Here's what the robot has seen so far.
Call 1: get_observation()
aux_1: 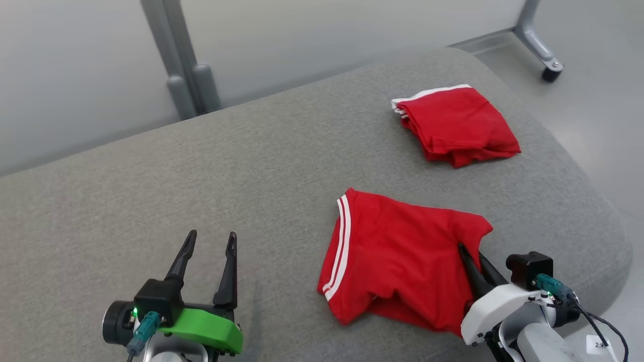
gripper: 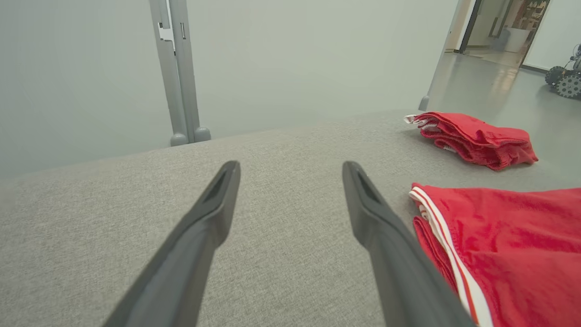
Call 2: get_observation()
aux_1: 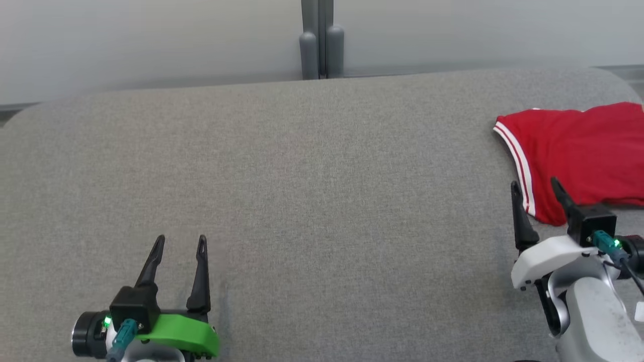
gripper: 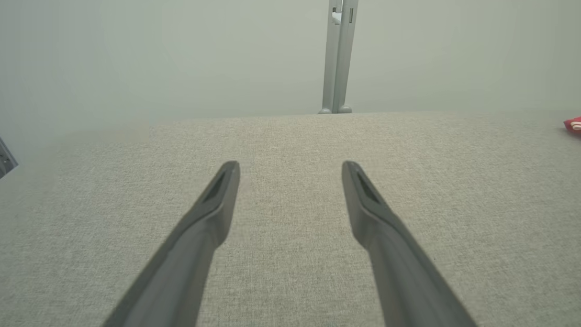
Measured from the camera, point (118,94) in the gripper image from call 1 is 21.7 in away.
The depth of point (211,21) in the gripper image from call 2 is 23.4 in.
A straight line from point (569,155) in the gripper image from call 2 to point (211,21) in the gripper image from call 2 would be 27.5 in long.
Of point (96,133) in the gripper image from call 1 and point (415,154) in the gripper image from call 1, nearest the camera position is point (415,154) in the gripper image from call 1.
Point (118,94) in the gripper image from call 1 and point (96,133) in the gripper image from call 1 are 4.2 in apart.
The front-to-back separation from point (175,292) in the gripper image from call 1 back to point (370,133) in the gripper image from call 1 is 15.1 in.
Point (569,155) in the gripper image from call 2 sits 12.6 in from the camera.
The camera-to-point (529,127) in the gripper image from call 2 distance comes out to 15.3 in.
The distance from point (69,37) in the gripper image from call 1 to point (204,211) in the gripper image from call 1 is 24.1 in.
